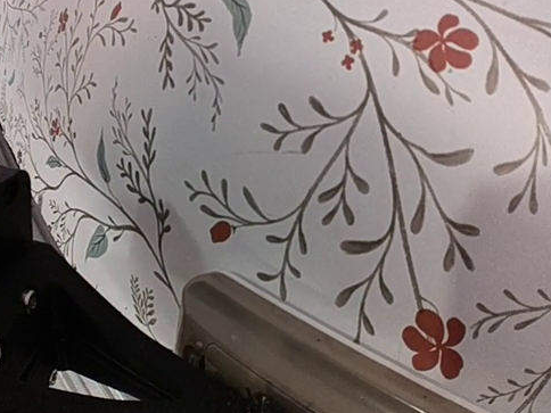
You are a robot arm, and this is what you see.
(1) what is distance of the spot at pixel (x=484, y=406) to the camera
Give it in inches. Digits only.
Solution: 3.1
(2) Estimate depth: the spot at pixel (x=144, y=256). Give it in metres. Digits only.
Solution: 0.163
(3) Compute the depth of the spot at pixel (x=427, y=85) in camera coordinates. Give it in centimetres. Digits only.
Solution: 8.7
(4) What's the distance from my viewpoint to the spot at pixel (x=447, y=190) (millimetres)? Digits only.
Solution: 86
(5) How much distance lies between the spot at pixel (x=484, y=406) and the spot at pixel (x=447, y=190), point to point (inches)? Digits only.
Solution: 2.2
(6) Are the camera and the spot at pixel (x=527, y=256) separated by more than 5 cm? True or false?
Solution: true
